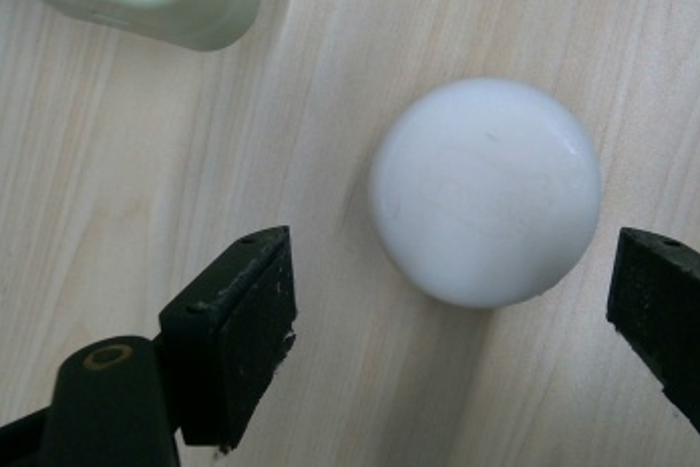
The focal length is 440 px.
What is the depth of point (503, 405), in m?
0.154
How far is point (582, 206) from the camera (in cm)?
11.5
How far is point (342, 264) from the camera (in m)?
0.157
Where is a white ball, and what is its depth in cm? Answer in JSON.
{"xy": [485, 192], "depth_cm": 11.5}
